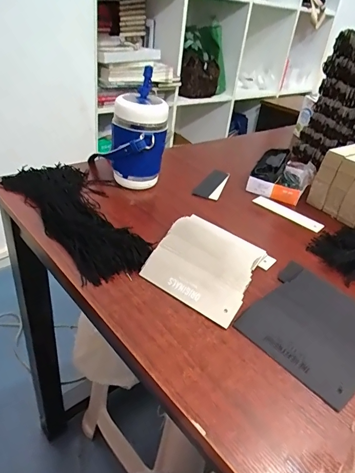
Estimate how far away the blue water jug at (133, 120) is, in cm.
59.8
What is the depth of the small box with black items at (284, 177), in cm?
69.3
